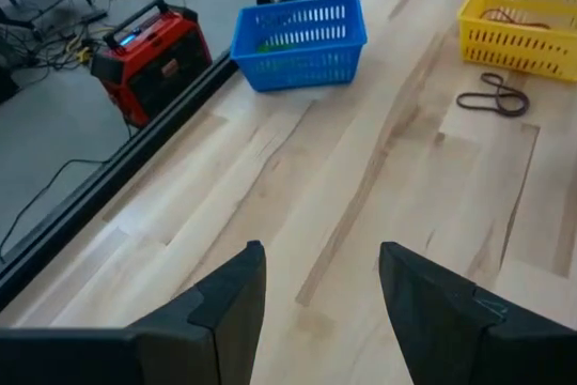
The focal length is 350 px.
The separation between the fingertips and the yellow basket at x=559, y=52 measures 38.6 cm.
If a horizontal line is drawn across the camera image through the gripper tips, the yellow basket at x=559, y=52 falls above it.
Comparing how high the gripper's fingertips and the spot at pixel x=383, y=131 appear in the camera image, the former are lower.
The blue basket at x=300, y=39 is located 42.8 cm from the end effector's fingertips.
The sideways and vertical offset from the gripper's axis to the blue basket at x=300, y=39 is 0.1 cm to the left and 9.5 cm up.
